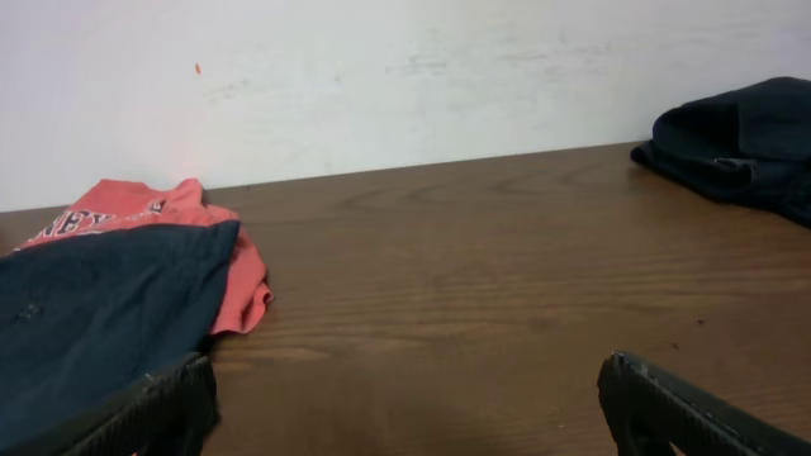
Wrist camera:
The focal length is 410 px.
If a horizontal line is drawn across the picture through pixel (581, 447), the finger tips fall above it.
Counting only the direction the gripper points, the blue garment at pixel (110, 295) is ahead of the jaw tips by 20.8 centimetres.
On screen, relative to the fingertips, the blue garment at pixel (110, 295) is higher.
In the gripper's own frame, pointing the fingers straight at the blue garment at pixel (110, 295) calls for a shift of 24.8 centimetres left and 12.7 centimetres down.
